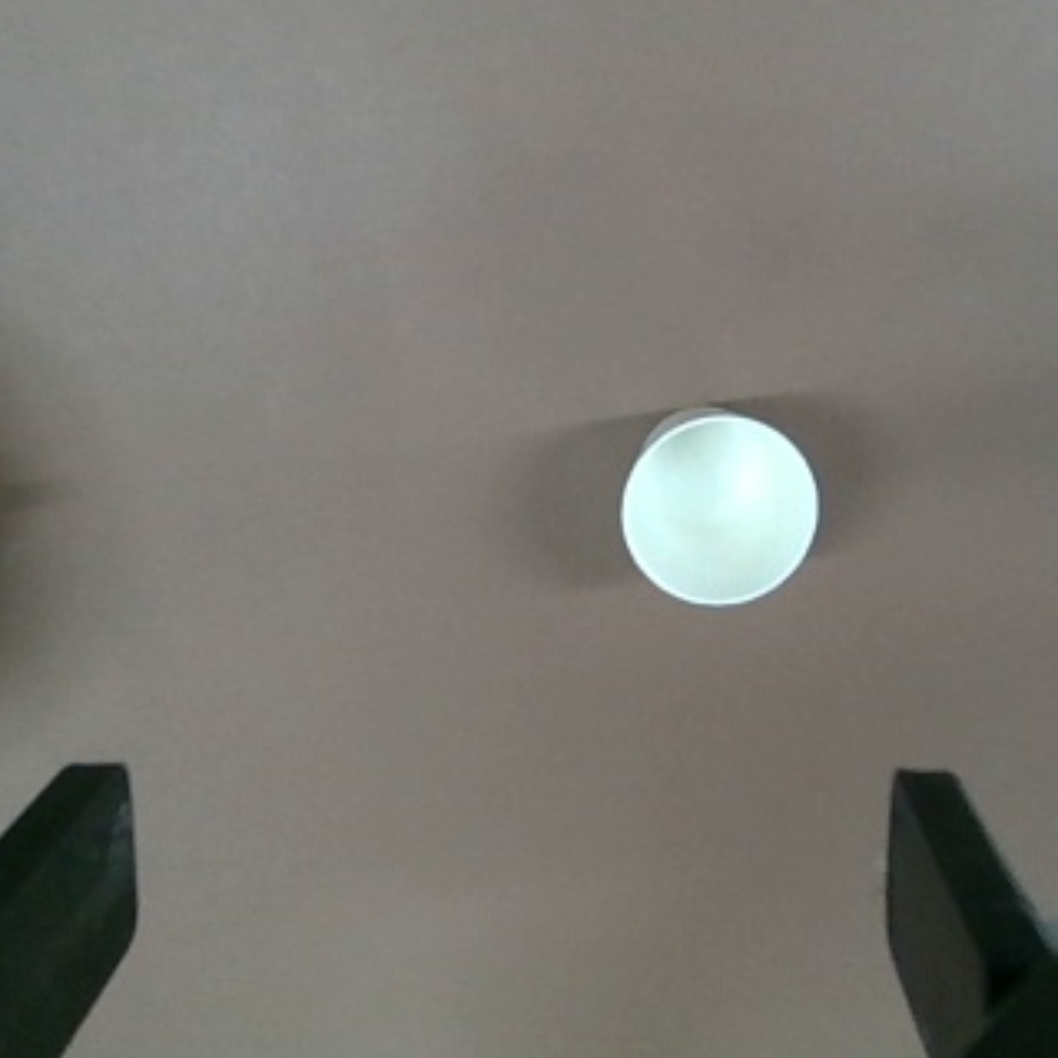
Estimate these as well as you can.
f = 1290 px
Does the cup span less than 10 centimeters in width? Return a boolean.
Answer:
True
State which way the cup must move sideways for it to be horizontally centred in the photo.
Answer:
Left
